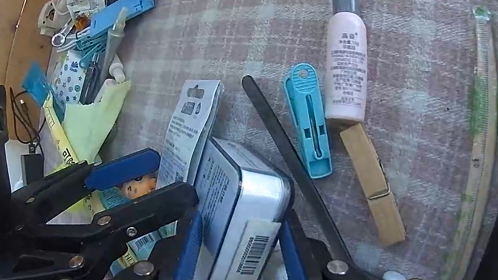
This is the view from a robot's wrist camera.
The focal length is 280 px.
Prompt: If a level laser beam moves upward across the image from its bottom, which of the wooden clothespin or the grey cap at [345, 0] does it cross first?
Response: the wooden clothespin

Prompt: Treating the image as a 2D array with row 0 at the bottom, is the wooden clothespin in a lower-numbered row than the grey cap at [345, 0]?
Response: yes

